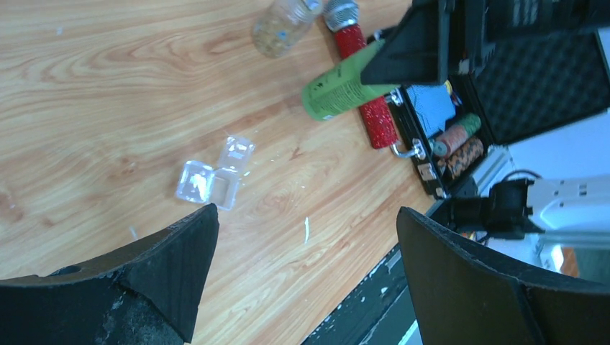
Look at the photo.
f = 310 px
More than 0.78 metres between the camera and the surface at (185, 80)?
No.
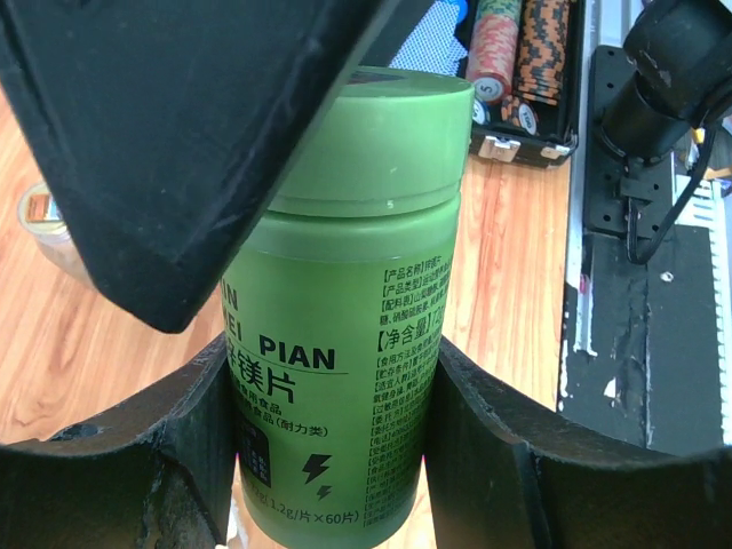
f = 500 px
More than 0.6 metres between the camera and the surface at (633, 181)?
No.
